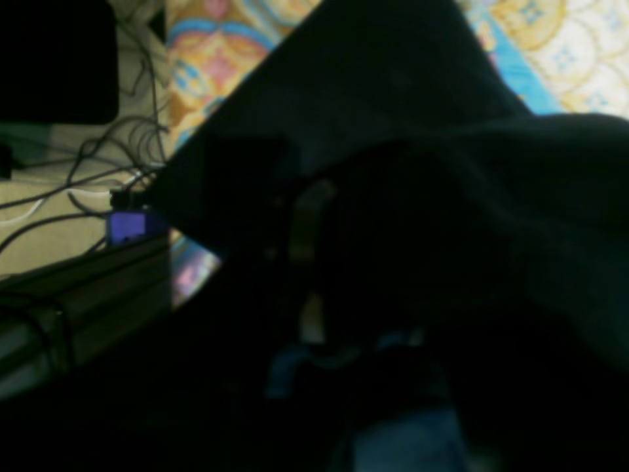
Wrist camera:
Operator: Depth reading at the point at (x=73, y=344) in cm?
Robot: 19.8 centimeters
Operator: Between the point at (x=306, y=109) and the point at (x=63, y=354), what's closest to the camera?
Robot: the point at (x=306, y=109)
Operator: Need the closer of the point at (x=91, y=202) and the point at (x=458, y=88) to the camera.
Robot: the point at (x=458, y=88)
